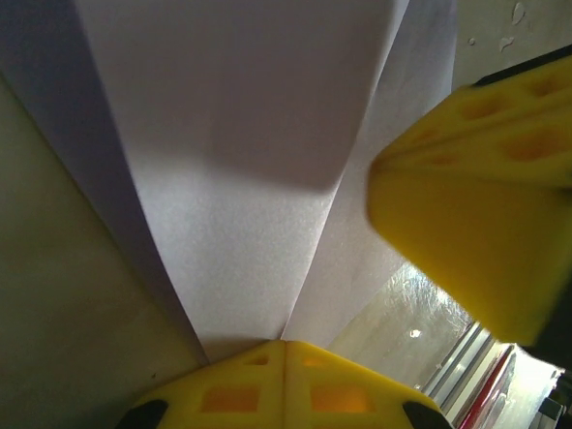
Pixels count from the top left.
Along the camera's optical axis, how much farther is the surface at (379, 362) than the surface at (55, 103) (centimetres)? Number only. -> 9.1
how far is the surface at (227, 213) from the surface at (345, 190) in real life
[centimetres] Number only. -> 3.3
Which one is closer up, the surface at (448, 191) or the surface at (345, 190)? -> surface at (448, 191)
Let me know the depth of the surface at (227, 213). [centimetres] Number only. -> 7.0
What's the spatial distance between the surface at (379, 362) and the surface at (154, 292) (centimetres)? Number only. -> 10.1
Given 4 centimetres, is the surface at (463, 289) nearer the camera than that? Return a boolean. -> false
